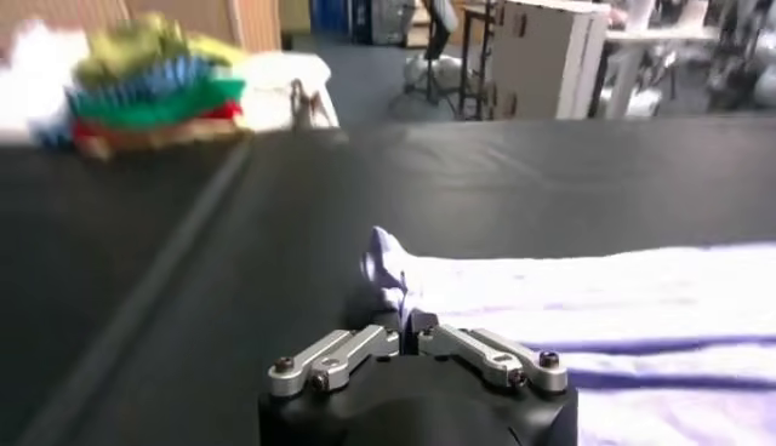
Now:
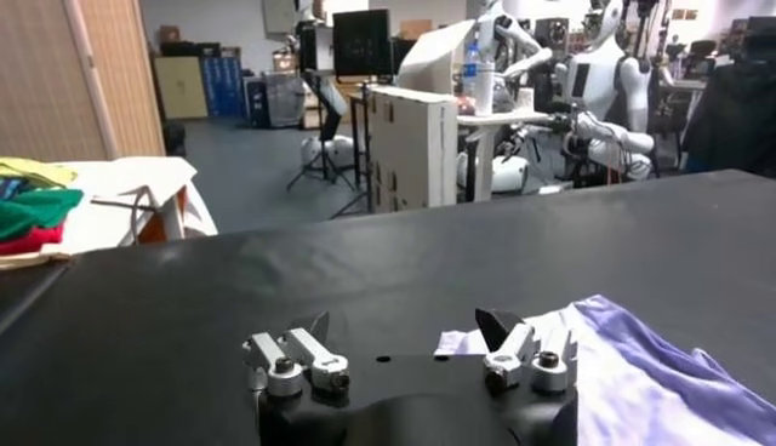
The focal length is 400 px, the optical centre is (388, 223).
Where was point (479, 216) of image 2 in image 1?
[655, 131]
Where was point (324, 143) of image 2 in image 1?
[431, 62]
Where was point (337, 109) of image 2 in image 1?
[447, 25]
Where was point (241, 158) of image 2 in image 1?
[345, 73]
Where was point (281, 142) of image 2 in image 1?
[384, 59]
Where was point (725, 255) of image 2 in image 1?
out of view
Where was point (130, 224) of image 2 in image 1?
[291, 111]
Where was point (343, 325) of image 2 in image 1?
[530, 213]
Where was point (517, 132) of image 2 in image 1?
[661, 60]
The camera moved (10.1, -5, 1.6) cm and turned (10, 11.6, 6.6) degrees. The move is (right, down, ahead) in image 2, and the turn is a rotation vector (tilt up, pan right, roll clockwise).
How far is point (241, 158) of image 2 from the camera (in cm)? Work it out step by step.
Same point in image 1: (345, 73)
Lens distortion: small
Without the rotation = (345, 73) rotated by (-10, -11.6, -6.6) degrees = (251, 154)
Parallax in x = 251 - 241 = 10 px
Pixels from centre = 251 - 388 = -137 px
Depth = (focal length × move right - pixels from centre × move ahead) / parallax = (400 × 10.1 - (-137) × 1.6) / 10 = (4040 - (-219.2)) / 10 = 4259.2 / 10 = 425.9 cm
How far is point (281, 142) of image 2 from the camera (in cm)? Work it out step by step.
Same point in image 1: (384, 59)
Lens distortion: small
Without the rotation = (384, 59) rotated by (-10, -11.6, -6.6) degrees = (290, 139)
Parallax in x = 290 - 281 = 9 px, too small to triangulate
Depth ≈ 501.4 cm
